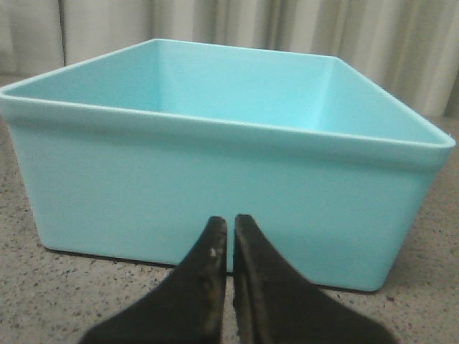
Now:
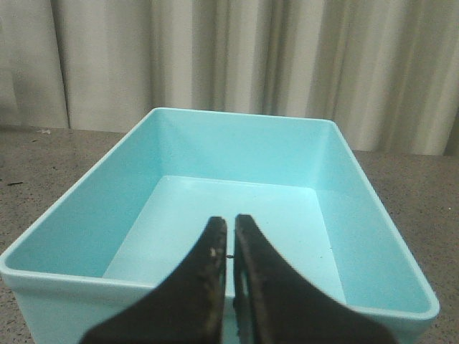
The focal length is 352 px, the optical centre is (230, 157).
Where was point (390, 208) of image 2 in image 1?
hidden
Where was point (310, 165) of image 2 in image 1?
[311, 105]
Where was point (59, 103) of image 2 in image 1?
[56, 48]
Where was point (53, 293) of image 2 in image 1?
[54, 125]
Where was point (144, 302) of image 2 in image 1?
on the gripper
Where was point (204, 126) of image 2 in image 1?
[205, 60]
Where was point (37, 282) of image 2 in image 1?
[37, 109]
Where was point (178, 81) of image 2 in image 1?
[179, 30]
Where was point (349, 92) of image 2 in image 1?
[350, 49]
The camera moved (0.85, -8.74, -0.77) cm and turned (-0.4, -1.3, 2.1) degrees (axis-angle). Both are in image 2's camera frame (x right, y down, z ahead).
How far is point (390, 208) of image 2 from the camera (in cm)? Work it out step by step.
Match in image 1: hidden, so can't triangulate
Depth ≈ 45.8 cm
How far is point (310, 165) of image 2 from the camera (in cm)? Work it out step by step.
Match in image 1: (311, 105)
Lens distortion: small
Without the rotation = (311, 105) rotated by (0.4, 1.3, -2.1) degrees = (318, 99)
Disparity in y = 99 - 165 = -66 px
Pixels from centre = 99 - 157 = -58 px
Depth = (focal length * move down - pixels from centre * move ahead) / disparity = (352 * (-8.74) - (-58) * (-0.77)) / (-66) = (-3076.48 - 44.66) / (-66) = -3121.14 / (-66) = 47.3 cm
